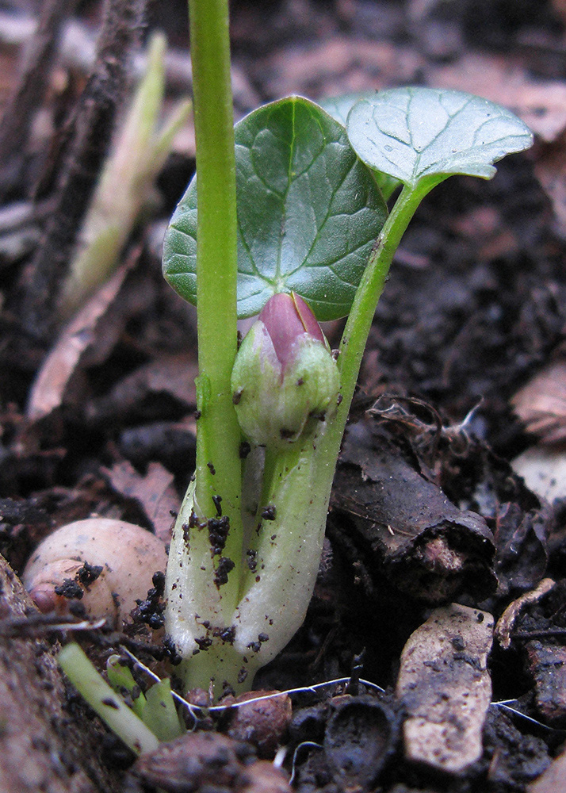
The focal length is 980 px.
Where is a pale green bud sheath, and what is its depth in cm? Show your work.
Pixel: (284, 375)
Edge pixels: (274, 450), (293, 294)
Size in pixels = sqrt((293 - 274)**2 + (450 - 294)**2) = 157 px
Actual size ~ 1.3 cm
Distance = focal length * actual size / size in pixels = 980 * 1.3 / 157 = 8.1 cm
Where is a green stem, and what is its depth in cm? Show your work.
Pixel: (368, 308)
Edge pixels: (323, 475), (408, 187)
Size in pixels = sqrt((408 - 323)**2 + (475 - 187)**2) = 300 px
Actual size ~ 2.7 cm
Distance = focal length * actual size / size in pixels = 980 * 2.7 / 300 = 8.8 cm
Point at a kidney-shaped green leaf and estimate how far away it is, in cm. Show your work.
Pixel: (290, 212)
Edge pixels: (239, 316), (334, 120)
Size in pixels = sqrt((334 - 239)**2 + (316 - 120)**2) = 218 px
Actual size ~ 2.1 cm
Distance = focal length * actual size / size in pixels = 980 * 2.1 / 218 = 9.4 cm
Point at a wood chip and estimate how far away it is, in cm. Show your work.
Pixel: (446, 687)
Edge pixels: (438, 768), (456, 603)
Size in pixels = sqrt((456 - 438)**2 + (768 - 603)**2) = 166 px
Actual size ~ 1.4 cm
Distance = focal length * actual size / size in pixels = 980 * 1.4 / 166 = 8.3 cm
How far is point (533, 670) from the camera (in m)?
0.087
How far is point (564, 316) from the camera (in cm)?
13.4
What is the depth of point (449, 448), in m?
0.106
